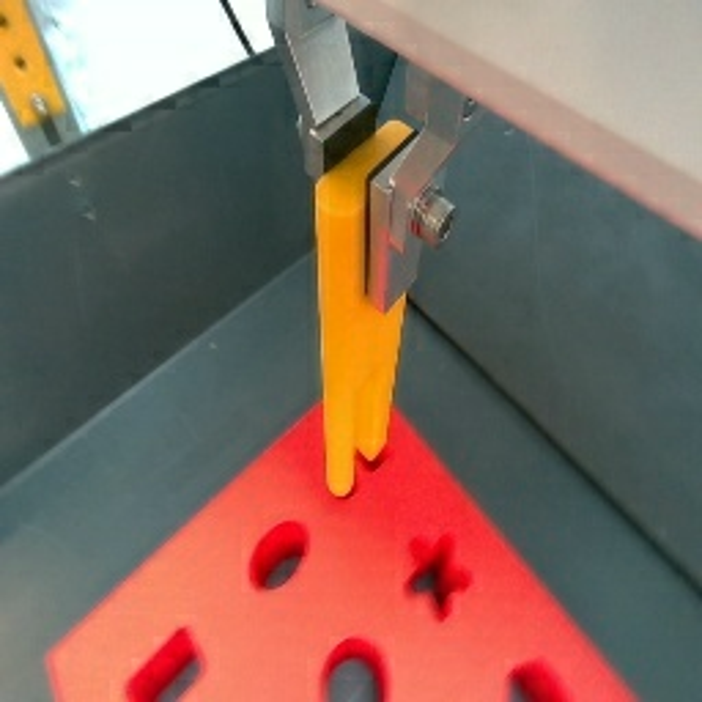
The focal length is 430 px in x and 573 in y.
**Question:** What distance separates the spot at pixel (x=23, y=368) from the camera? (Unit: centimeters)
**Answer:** 30.8 cm

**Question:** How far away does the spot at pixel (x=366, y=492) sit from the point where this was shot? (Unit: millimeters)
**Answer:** 276 mm

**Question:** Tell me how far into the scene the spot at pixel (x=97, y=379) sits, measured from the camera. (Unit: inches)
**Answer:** 13.7 in

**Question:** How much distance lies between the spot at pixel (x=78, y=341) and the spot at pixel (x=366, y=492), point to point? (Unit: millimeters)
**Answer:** 237 mm

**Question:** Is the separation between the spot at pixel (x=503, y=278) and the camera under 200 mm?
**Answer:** No

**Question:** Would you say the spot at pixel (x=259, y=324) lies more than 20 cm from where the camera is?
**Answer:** Yes

